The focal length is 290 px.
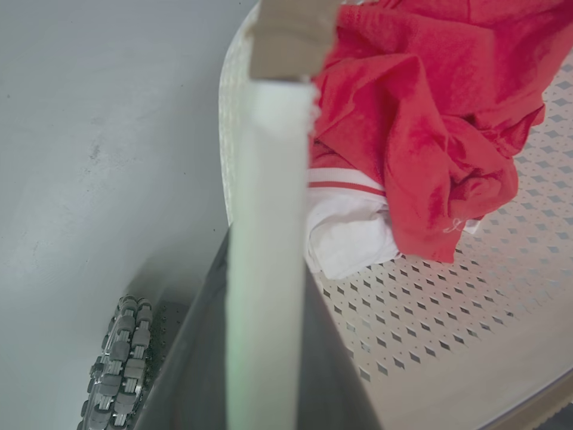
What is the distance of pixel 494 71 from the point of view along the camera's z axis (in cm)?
19.3

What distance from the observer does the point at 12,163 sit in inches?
13.89

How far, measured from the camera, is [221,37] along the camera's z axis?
0.376 meters

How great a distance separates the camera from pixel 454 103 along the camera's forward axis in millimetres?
200

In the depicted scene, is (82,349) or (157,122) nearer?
(157,122)

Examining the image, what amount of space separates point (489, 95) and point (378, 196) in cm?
10.0

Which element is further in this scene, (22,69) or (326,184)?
(22,69)

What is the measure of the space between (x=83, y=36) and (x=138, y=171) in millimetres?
179

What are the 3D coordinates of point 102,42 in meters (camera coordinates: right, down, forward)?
(-0.232, -0.219, 0.342)

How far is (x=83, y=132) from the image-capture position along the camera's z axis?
36.2 centimetres

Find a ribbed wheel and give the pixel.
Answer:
(119, 364)

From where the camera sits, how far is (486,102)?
19.9 cm

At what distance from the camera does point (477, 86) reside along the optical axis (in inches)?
7.64

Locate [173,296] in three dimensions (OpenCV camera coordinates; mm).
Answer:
(-193, 140, 495)

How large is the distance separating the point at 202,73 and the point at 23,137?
249mm

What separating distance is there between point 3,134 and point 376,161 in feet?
1.491

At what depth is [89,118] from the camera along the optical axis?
0.360 m
